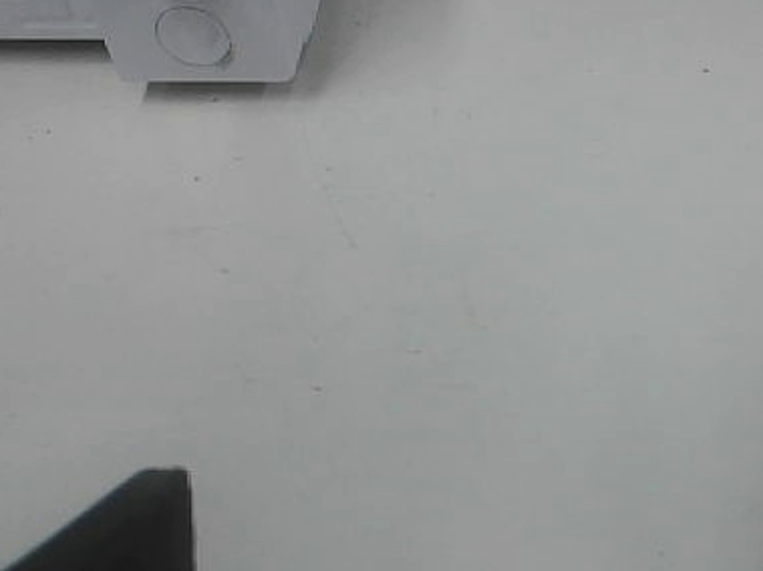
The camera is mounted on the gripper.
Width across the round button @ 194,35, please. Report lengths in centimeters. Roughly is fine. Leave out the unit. 4
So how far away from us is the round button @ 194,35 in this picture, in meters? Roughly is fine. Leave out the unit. 0.50
